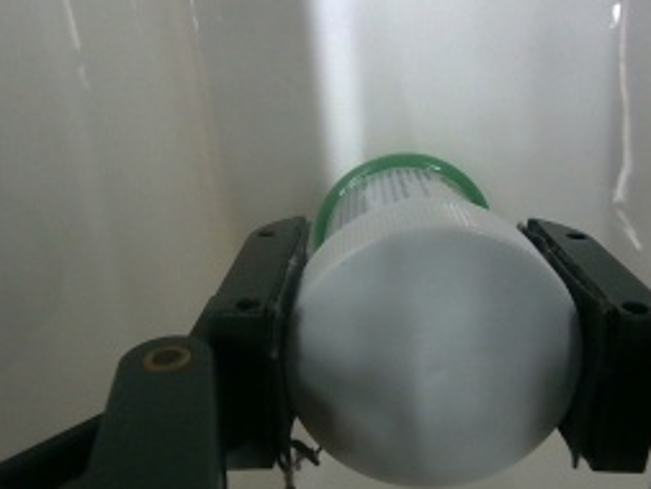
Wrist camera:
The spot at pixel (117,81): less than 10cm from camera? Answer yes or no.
No.
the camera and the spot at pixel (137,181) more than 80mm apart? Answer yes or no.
Yes.
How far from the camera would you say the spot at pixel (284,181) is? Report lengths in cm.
15.4cm.
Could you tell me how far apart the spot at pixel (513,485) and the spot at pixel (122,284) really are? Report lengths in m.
0.143m.
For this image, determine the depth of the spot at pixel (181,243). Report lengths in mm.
164mm.
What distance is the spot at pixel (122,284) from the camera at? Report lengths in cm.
17.0cm.
